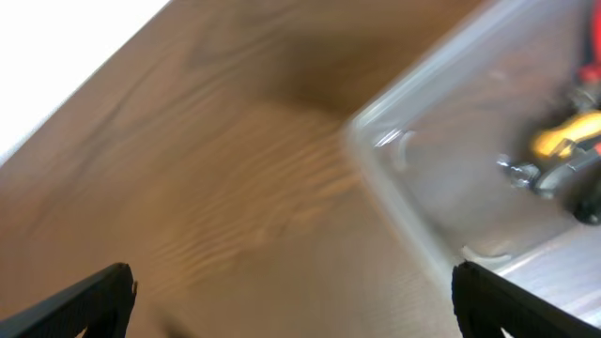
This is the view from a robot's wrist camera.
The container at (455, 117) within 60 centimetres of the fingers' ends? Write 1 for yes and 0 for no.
1
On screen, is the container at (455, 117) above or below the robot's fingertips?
above
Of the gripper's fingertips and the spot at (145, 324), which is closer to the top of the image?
the gripper's fingertips
